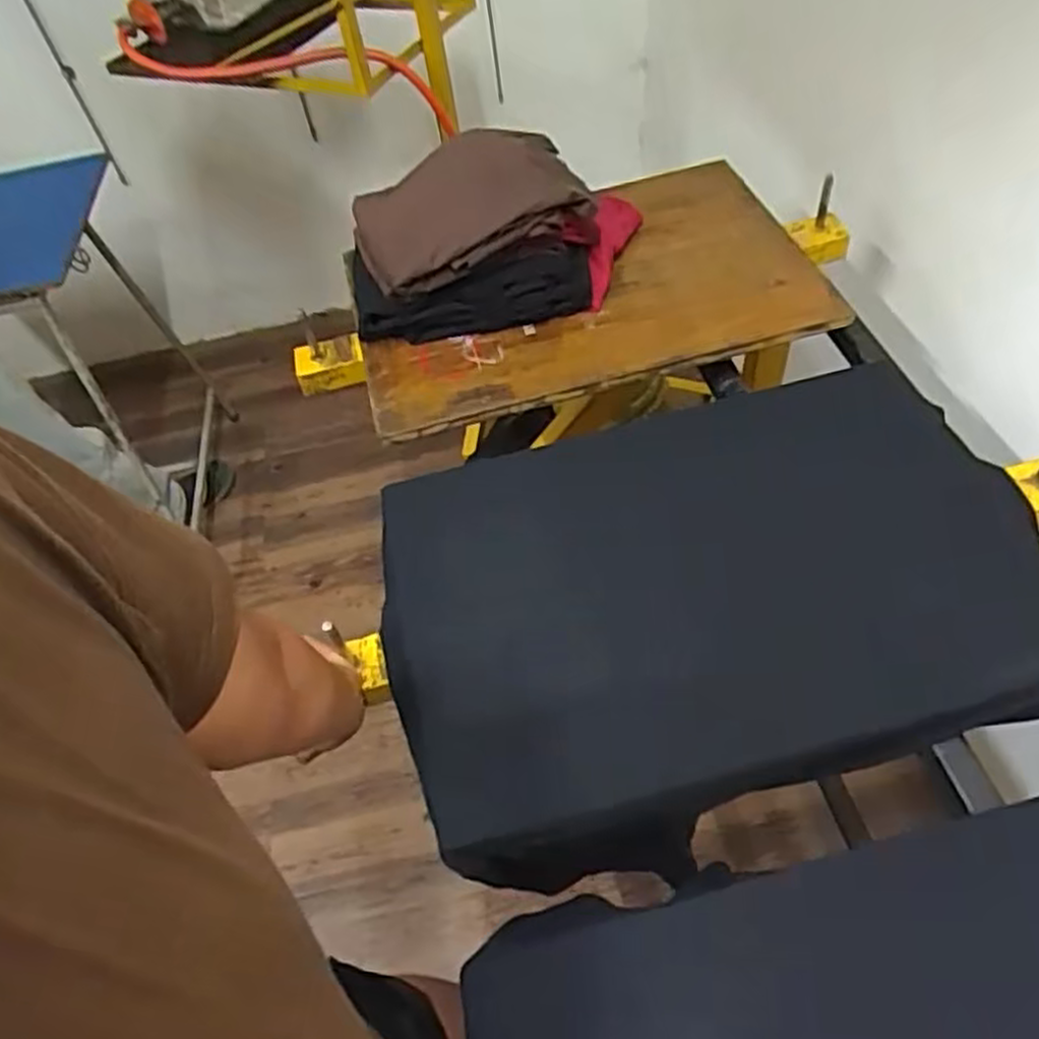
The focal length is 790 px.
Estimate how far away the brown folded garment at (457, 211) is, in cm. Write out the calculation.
Edges: (359, 252), (560, 155)
Real span ≈ 28.4 cm
Apparent span = √((560 - 359)² + (252 - 155)²) = 223 px
Distance from the camera = focal length · real span / apparent span = 790 · 28.4 / 223 = 100.6 cm
